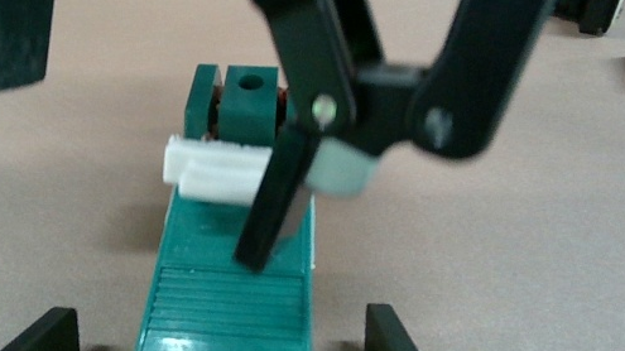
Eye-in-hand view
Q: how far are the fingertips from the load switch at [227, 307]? 5 cm.
